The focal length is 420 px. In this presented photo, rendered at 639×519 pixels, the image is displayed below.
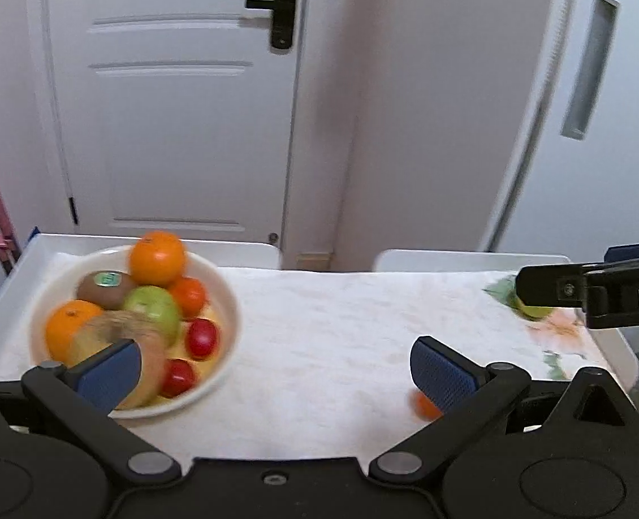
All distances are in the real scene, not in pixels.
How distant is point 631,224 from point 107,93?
133.5cm

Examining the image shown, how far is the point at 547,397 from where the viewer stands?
8.7 cm

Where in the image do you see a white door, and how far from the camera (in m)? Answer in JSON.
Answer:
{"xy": [180, 53], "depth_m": 1.035}

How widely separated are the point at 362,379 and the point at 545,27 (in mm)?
425

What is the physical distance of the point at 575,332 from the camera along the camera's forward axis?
1.420ft

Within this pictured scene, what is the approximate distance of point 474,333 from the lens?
0.42 m

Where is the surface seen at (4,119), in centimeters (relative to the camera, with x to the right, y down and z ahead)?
(-83.8, -37.6, 85.5)

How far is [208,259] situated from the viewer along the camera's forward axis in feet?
1.39

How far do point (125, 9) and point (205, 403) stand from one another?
3.603 ft

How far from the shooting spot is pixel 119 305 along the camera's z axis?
337mm

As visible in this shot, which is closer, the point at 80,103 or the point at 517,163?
the point at 517,163

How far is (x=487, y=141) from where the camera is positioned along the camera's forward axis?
1.738ft

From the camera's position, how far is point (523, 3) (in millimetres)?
401

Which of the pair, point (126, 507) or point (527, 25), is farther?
point (527, 25)

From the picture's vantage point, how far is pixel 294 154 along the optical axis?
1279 millimetres

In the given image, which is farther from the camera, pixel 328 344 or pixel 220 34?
pixel 220 34

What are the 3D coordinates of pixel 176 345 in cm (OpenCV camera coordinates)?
(-12.2, 7.5, 34.4)

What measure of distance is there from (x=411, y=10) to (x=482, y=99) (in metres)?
0.37
